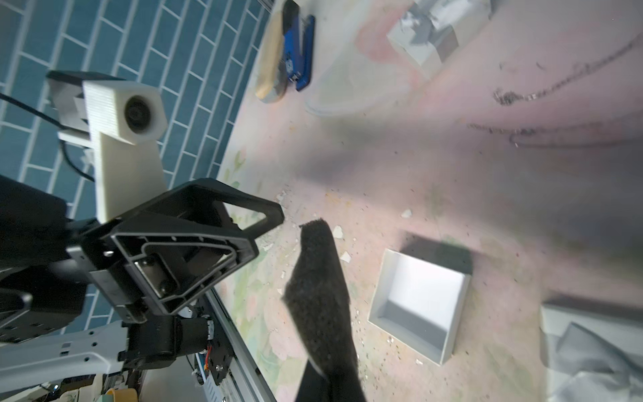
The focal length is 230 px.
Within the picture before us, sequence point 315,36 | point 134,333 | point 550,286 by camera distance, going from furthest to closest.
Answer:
point 315,36 → point 134,333 → point 550,286

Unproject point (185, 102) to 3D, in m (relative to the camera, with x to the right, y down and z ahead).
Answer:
(-0.367, -0.259, 0.594)

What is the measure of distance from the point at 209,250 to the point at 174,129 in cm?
59.4

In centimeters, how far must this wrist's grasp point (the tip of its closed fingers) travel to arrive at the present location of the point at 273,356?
31.4

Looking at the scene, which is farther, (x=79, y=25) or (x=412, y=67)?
(x=79, y=25)

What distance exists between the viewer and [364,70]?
338 mm

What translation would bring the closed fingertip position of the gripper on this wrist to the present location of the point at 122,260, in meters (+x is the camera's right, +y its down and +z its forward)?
(-0.114, -0.023, 0.031)

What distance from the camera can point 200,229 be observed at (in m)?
0.128

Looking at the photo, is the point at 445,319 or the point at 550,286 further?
the point at 445,319

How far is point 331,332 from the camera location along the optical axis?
0.074 metres

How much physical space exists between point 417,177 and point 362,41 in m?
0.238

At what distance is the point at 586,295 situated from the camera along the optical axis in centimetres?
15.8

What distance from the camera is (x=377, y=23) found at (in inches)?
13.39

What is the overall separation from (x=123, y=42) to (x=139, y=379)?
911 millimetres

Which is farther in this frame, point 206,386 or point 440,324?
point 206,386

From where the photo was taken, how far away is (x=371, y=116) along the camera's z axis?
0.313 meters

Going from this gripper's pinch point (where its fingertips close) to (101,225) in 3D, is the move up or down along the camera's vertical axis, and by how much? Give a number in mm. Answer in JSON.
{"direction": "up", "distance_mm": 42}

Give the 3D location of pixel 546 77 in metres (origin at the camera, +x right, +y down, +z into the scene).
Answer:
(0.193, -0.106, 0.196)

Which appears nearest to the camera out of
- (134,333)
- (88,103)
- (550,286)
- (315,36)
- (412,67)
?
(88,103)

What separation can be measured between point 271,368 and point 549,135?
42.7 cm

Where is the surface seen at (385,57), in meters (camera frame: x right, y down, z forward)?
(0.086, -0.197, 0.318)

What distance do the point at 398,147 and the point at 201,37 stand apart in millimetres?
605

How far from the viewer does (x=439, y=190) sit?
0.236 meters

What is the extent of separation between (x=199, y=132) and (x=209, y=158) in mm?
72

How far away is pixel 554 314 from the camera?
0.506 feet

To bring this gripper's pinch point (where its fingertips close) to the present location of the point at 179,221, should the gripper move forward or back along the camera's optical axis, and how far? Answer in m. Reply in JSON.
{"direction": "forward", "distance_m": 0.033}

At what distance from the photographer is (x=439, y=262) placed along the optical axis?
223 millimetres
